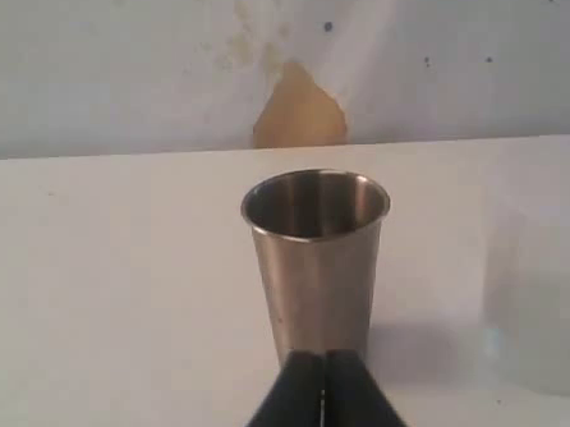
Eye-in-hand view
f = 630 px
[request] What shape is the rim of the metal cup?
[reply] Round.
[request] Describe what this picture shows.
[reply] A shiny metal cup stands on a white surface in front of a stained pale wall, with a translucent whitish object at the right and a dark gripper at the bottom.
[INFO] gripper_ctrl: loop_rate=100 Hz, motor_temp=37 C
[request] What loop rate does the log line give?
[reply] The log line gives a loop rate of 100 Hz.
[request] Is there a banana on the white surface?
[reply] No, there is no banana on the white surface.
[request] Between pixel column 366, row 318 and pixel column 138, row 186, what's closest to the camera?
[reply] pixel column 366, row 318
